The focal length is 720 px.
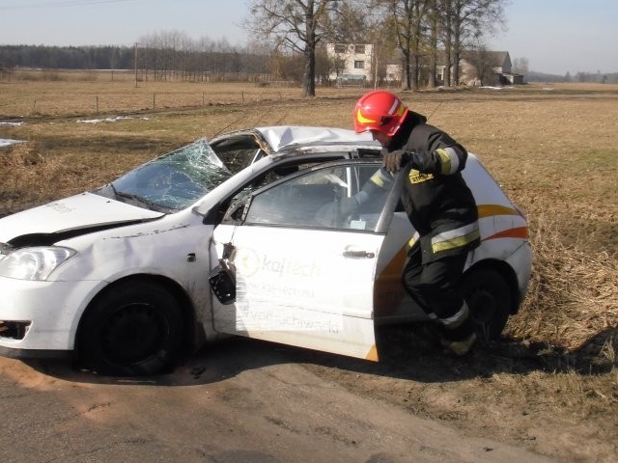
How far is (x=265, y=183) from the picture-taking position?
197 inches

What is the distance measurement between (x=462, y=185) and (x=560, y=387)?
1348mm

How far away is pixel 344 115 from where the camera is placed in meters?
34.5

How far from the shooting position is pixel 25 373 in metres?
4.54

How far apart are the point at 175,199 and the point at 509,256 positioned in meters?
2.42

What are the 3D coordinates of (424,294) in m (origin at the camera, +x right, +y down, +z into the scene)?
(0.71, 0.39, 4.49)

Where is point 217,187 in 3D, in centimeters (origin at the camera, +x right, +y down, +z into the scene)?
(-63, -30, 496)

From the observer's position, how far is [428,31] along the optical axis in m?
57.7

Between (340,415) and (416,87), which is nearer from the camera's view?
(340,415)

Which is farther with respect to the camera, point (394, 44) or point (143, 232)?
point (394, 44)

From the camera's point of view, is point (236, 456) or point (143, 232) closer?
point (236, 456)

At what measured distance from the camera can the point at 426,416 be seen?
4139 millimetres

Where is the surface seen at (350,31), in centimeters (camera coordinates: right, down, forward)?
(296, -1445, 5210)

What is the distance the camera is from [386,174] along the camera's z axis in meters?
4.77

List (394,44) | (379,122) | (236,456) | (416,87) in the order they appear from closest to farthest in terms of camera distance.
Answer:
(236,456), (379,122), (394,44), (416,87)

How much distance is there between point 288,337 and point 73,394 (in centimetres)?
132

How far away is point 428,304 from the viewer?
4.54 metres

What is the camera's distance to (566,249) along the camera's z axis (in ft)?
23.4

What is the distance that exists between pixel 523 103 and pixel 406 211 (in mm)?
46485

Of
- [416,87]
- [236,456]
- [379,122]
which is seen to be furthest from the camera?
[416,87]

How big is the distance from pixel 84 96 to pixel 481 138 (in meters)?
41.4

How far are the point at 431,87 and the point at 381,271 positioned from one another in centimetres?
6551

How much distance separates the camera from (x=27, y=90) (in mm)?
68620
